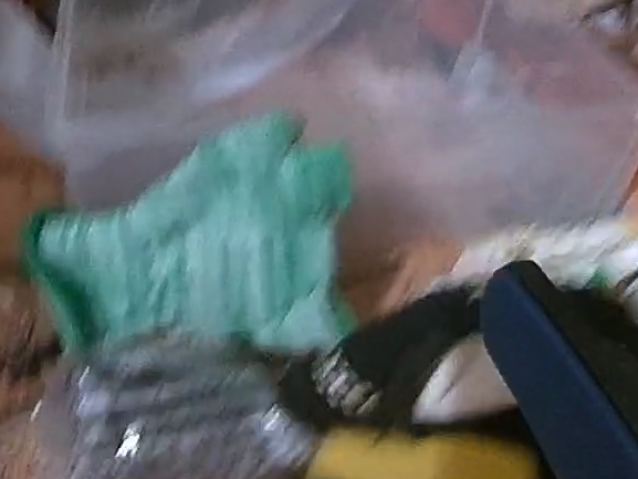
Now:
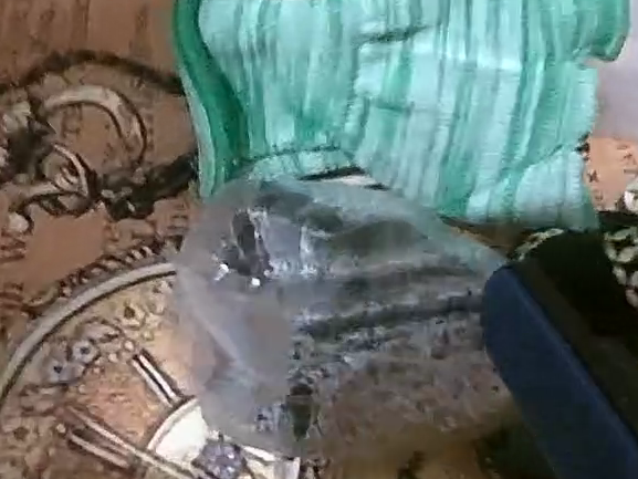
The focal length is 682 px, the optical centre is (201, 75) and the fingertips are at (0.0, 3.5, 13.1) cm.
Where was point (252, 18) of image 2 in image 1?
[72, 239]
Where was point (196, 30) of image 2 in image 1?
[38, 254]
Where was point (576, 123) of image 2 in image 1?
[319, 269]
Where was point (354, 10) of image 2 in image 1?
[137, 221]
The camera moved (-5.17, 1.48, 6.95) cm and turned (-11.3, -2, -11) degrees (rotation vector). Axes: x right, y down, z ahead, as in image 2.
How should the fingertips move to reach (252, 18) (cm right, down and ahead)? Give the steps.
Same point in image 1: (72, 239)
Lens distortion: small
Corrected for the turn = (72, 239) rotated by (11.3, 2, 11) degrees = (84, 77)
Shift in x = 84 - 252 = -168 px
Pixels from centre = 84 - 201 = -117 px
Depth = (focal length * move right - pixels from centre * move ahead) / shift = (682 * (-5.17) - (-117) * 6.95) / (-168) = (-3525.94 - (-813.15)) / (-168) = -2712.79 / (-168) = 16.1 cm
Right of the camera = (x - centre x) * depth / focal length = (252 - 201) * 16.1 / 682 = 1.2 cm
Down from the camera = (y - centre y) * depth / focal length = (18 - 75) * 16.1 / 682 = -1.3 cm
From the fingertips = (right, down, depth) - fingertips = (1.2, -1.3, 16.1) - (0.0, 3.5, 13.1) = (1.2, -4.8, 3.0) cm
Would the fingertips close on that exact spot? no
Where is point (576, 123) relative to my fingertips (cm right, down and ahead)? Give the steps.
Same point in image 1: (319, 269)
Lens distortion: too large to triangulate
Depth ≈ 14.1 cm
Right of the camera ≈ 8.7 cm
Down from the camera ≈ 1.1 cm
From the fingertips = (right, down, depth) - fingertips = (8.7, 1.1, 14.1) - (0.0, 3.5, 13.1) = (8.7, -2.4, 1.0) cm
Would the fingertips close on that exact spot? no
